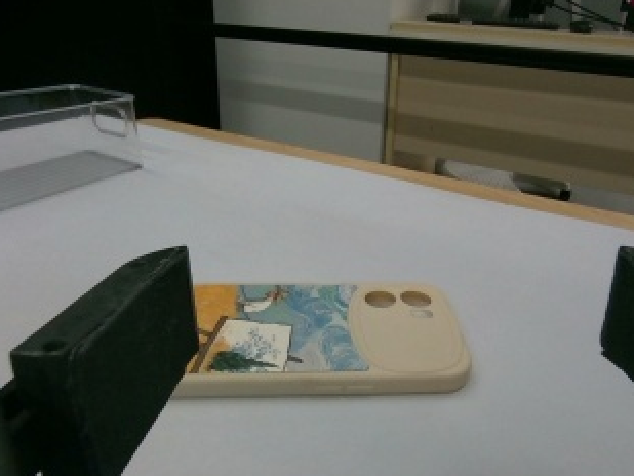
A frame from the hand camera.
<question>Camera-to-spot at (509,286) range (mm)?</question>
<answer>288 mm</answer>
<question>depth of the spot at (622,70)
Give it in mm.</question>
<answer>880 mm</answer>
<question>Would the spot at (52,333) be more than 100 mm from the camera in this shot? True or false?</question>
<answer>false</answer>
<question>How far are the spot at (622,70) and the spot at (413,204) from each other (mm)?</question>
<answer>798 mm</answer>
<question>Looking at this photo, what's the depth of the spot at (154,58) (mm)?</question>
<answer>1610 mm</answer>
<question>am i right that the spot at (413,204) is further from camera than the spot at (87,257)
True or false?</question>
<answer>true</answer>
<question>depth from camera for the spot at (9,189)
Give it in mm.</question>
<answer>397 mm</answer>
